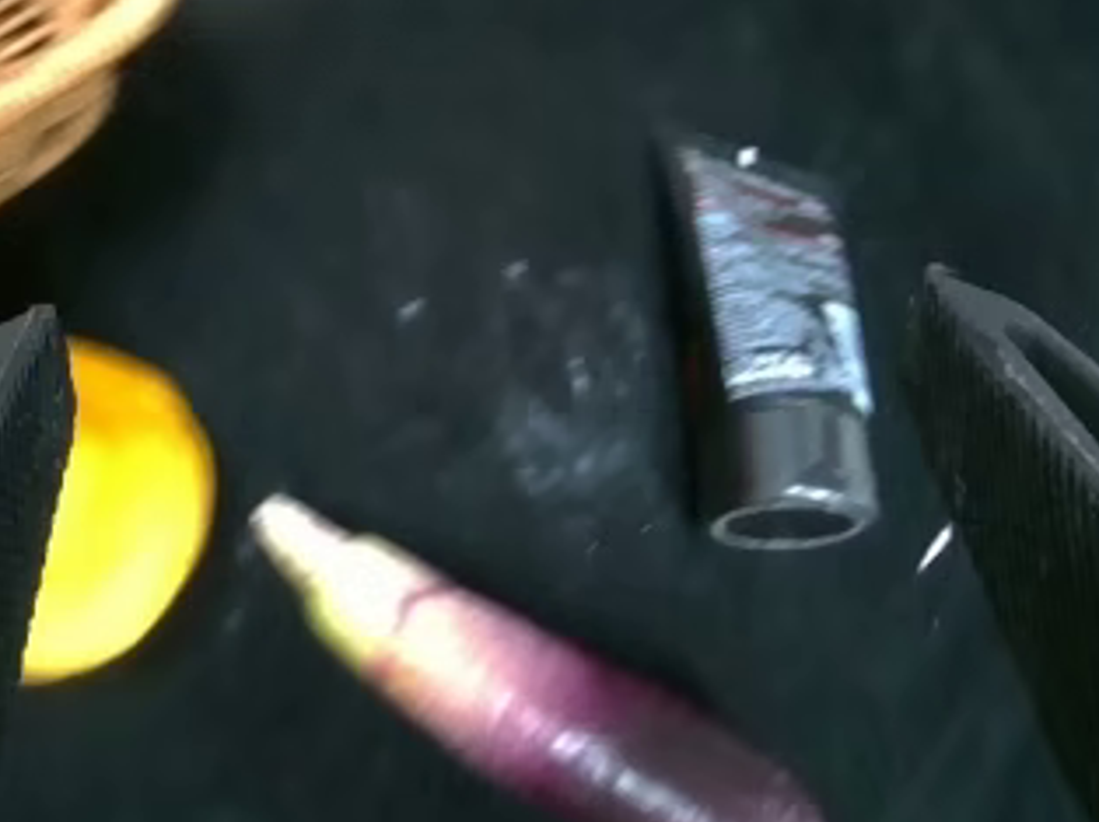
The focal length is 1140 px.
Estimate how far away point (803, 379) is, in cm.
31.0
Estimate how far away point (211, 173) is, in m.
0.292
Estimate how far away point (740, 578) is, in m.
0.340
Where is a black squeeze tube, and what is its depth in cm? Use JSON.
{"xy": [761, 281], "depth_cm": 32.8}
